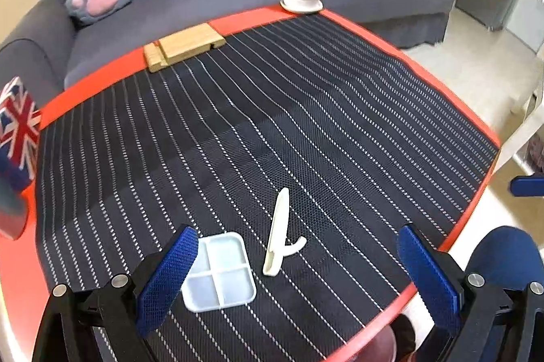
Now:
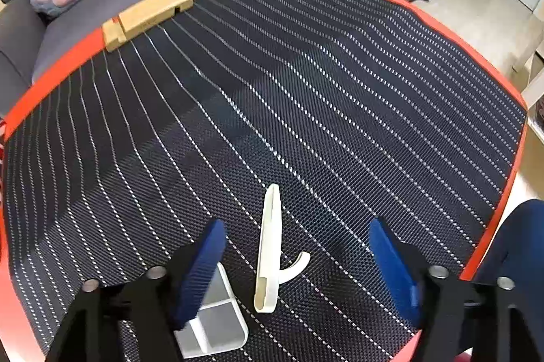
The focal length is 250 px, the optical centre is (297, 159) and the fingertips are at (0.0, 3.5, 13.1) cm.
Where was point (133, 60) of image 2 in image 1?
[174, 83]
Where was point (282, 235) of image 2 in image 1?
[288, 223]
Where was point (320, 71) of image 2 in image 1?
[324, 112]
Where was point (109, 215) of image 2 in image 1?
[152, 202]
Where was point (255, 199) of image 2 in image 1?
[270, 199]
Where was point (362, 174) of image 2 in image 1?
[348, 189]
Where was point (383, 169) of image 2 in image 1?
[365, 187]
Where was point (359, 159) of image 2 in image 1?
[347, 178]
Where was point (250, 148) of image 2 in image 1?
[269, 163]
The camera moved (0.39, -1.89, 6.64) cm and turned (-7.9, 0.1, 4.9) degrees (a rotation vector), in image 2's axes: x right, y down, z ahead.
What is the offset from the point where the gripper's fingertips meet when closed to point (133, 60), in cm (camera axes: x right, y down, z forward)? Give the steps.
In image 1: (174, 83)
Lens distortion: too large to triangulate
Depth by eye ~ 21.7 cm
Right of the camera ~ -18.1 cm
Down from the camera ~ -11.0 cm
From the fingertips = (right, down, depth) - fingertips = (-18.1, -11.0, 21.7) - (0.0, 3.5, 13.1) = (-18.1, -14.5, 8.6) cm
Between the fingers? no
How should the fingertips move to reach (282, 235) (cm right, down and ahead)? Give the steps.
In image 1: (288, 223)
Lens distortion: small
Corrected for the turn = (288, 223) rotated by (7.9, -0.1, -4.9) degrees = (292, 188)
Parallax in y = 188 - 235 = -47 px
Pixels from centre = 188 - 159 = 29 px
Depth = (focal length * move down - pixels from centre * move ahead) / parallax = (250 * (-1.89) - 29 * 6.64) / (-47) = (-472.5 - 192.56) / (-47) = -665.06 / (-47) = 14.2 cm
Right of the camera = (x - centre x) * depth / focal length = (282 - 297) * 14.2 / 250 = -0.9 cm
Down from the camera = (y - centre y) * depth / focal length = (235 - 159) * 14.2 / 250 = 4.3 cm
From the fingertips = (right, down, depth) - fingertips = (-0.9, 4.3, 14.2) - (0.0, 3.5, 13.1) = (-0.9, 0.8, 1.1) cm
Between the fingers? maybe
